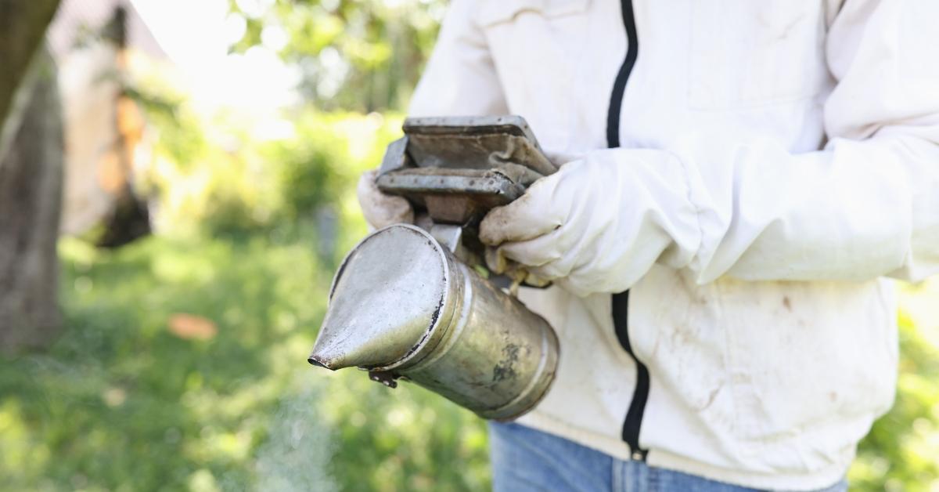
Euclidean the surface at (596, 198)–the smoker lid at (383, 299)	164 mm
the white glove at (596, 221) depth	727 mm
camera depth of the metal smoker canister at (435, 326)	696 mm
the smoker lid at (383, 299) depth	691 mm
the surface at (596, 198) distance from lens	728 mm
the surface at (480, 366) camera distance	755 mm
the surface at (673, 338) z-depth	795 mm
